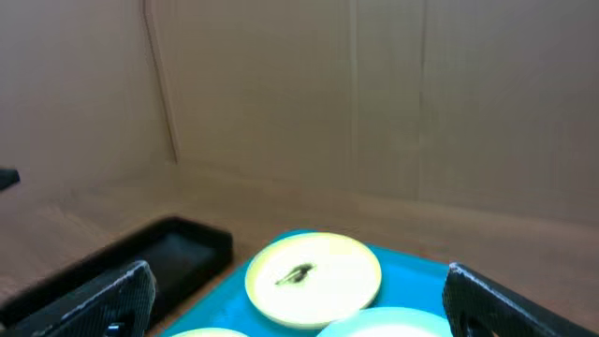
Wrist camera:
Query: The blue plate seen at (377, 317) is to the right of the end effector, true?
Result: yes
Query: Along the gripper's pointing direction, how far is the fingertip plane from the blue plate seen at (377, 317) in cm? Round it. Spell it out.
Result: sixteen centimetres
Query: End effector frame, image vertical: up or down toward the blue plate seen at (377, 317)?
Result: down
